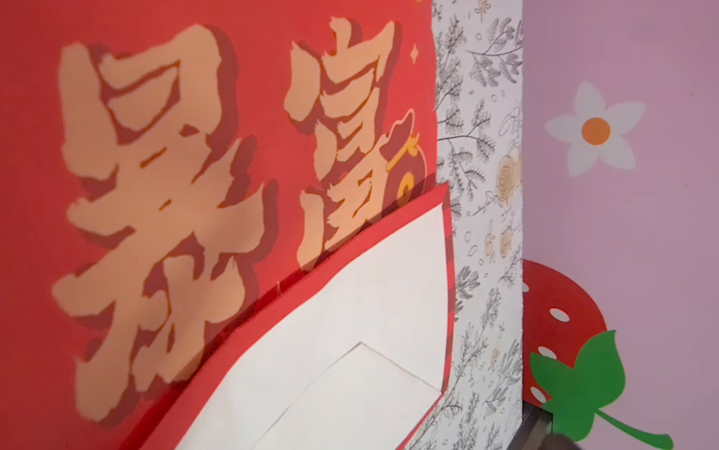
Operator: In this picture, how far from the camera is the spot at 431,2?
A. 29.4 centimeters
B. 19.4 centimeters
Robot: B. 19.4 centimeters
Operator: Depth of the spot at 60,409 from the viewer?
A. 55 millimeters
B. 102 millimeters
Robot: B. 102 millimeters
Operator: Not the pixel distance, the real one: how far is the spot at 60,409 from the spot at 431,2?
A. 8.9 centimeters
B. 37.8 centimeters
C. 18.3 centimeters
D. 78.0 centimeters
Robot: C. 18.3 centimeters
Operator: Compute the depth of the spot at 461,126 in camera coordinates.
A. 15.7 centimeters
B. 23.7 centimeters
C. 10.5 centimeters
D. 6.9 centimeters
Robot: B. 23.7 centimeters
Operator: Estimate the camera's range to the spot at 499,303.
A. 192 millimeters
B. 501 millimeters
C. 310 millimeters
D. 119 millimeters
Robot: C. 310 millimeters
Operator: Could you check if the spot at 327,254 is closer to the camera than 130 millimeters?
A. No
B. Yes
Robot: A. No
